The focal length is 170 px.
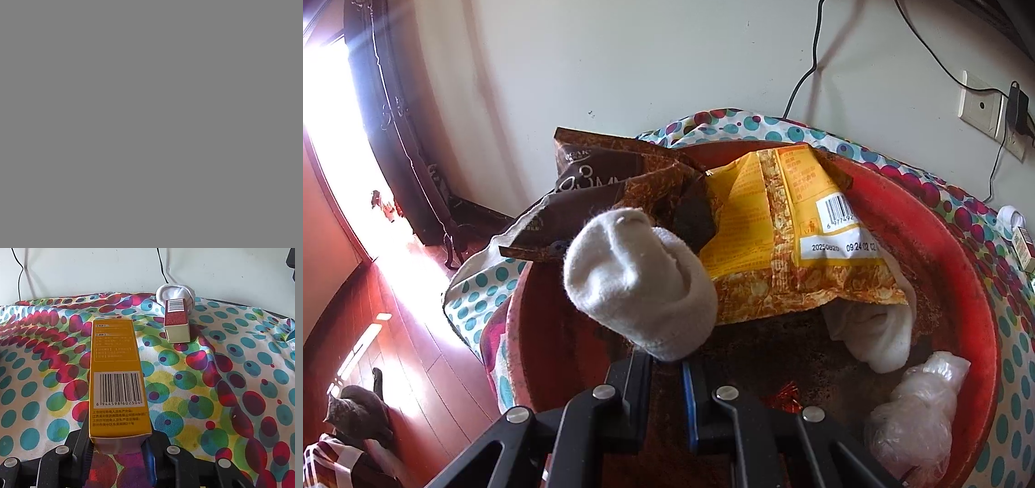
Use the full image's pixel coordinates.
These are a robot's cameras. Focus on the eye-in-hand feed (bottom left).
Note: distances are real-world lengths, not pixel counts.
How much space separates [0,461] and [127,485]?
13.0cm

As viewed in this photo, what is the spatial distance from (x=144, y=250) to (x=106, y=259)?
84 millimetres

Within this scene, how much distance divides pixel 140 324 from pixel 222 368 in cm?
13.0

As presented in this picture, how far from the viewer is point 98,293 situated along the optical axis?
35.9 cm

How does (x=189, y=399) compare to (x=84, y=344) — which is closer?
(x=189, y=399)

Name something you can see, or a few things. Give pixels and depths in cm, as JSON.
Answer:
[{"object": "dotted cloth", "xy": [231, 393], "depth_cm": 14.7}, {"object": "small red-and-white box", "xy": [176, 321], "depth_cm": 19.8}, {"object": "white sock", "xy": [175, 293], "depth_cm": 24.1}, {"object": "long yellow box", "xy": [117, 379], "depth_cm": 9.0}]

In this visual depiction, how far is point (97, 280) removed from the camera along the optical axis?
34.3 cm

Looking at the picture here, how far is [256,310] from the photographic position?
0.910 ft

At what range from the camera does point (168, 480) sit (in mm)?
66

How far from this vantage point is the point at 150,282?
0.329m

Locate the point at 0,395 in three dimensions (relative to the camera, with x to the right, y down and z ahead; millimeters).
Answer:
(-193, 35, 167)

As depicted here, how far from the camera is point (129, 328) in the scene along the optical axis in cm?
11.6

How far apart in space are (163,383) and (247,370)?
0.339 feet

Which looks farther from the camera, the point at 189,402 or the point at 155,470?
the point at 189,402

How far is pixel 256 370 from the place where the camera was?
0.589 ft

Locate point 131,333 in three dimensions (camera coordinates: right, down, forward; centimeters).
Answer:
(-1.0, -2.3, 11.3)

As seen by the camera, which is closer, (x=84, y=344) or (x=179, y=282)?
(x=84, y=344)

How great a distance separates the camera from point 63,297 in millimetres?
388
